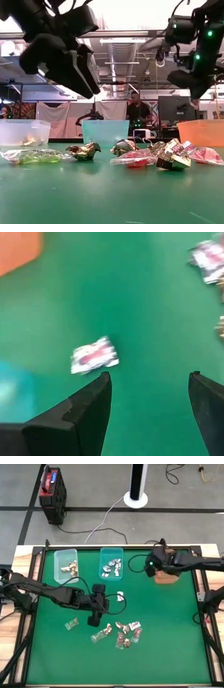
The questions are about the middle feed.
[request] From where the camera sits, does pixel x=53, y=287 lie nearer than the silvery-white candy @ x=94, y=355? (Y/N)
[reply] N.
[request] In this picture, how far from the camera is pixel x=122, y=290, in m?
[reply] It's roughly 0.25 metres from the lens.
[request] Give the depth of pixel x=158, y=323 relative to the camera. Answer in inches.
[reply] About 9 inches.
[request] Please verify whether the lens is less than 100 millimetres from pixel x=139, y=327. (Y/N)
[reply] N.
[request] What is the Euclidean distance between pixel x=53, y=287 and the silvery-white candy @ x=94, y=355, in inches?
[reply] It comes to 5 inches.
